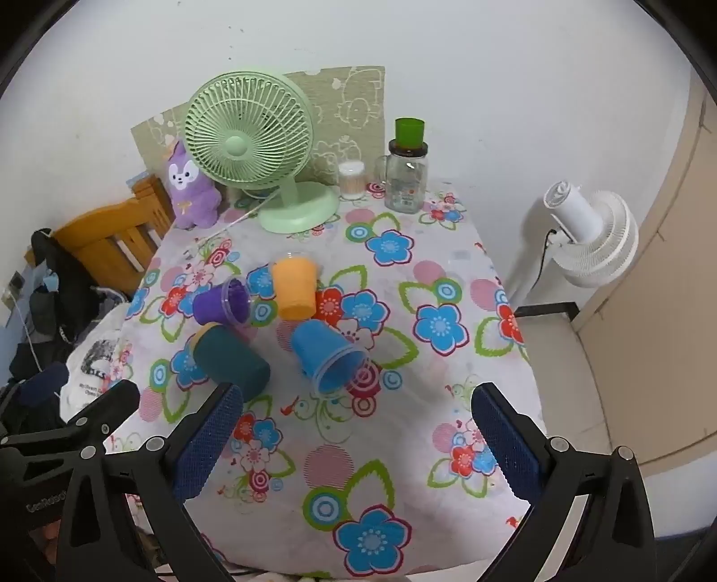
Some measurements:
Q: In this image, would the blue cup at (330,358) be right or left of the white floor fan?
A: left
Q: In screen terms, is the purple cup at (225,304) up or down from the purple plush toy?
A: down
Q: What horizontal direction, left or right, takes the blue cup at (330,358) to the purple plush toy in this picture?
A: left
Q: Compared with the purple cup at (225,304), is the white floor fan on the right or the left in the picture?
A: right
Q: Is the orange cup at (295,271) more than 10cm in width?
A: Nope.
